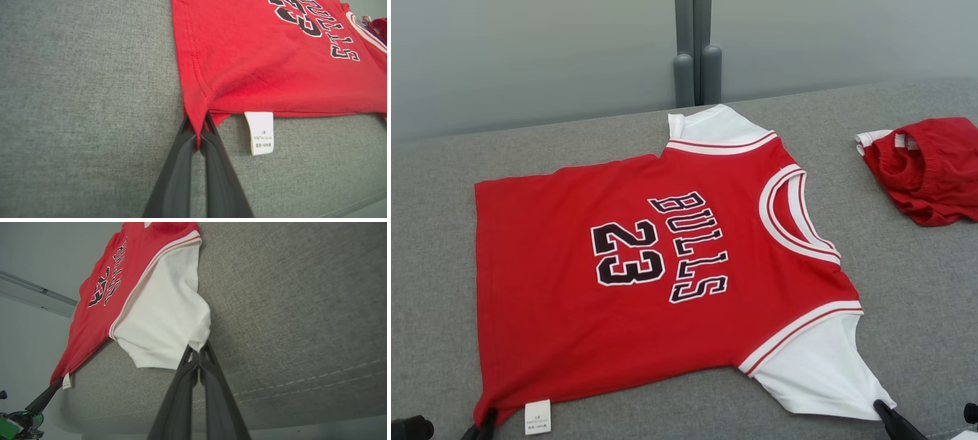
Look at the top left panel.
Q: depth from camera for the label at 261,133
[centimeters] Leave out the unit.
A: 10.7
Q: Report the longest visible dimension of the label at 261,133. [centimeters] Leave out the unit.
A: 3.2
